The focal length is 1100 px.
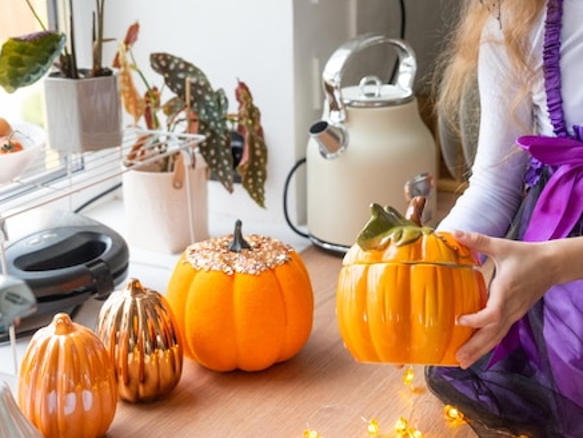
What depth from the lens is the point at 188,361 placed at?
1.25 meters

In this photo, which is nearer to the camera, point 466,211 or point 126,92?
point 466,211

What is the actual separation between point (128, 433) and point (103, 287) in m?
0.24

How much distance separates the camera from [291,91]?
154 centimetres

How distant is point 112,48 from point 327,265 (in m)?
0.48

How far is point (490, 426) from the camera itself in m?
1.06

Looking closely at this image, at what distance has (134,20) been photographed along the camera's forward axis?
162cm

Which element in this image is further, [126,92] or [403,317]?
[126,92]

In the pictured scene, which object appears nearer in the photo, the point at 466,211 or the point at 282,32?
the point at 466,211

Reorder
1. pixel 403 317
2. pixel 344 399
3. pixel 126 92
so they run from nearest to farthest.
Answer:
pixel 403 317, pixel 344 399, pixel 126 92

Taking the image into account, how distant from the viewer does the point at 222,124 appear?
4.75 feet

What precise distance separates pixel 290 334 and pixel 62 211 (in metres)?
0.38

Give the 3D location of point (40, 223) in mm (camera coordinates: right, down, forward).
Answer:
(-308, 6, 1349)

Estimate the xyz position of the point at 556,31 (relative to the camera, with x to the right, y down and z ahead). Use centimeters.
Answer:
(29, -20, 118)

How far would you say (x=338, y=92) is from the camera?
1.42 m

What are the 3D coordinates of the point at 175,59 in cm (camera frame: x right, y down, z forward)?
(-15, -21, 144)

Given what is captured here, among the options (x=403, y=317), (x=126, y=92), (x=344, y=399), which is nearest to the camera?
(x=403, y=317)

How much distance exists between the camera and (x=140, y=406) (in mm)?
1148

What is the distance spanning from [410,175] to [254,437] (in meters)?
0.51

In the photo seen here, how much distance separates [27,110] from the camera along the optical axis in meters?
1.63

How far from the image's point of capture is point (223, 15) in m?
1.56

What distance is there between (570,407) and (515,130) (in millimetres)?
342

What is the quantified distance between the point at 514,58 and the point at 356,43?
0.93 feet
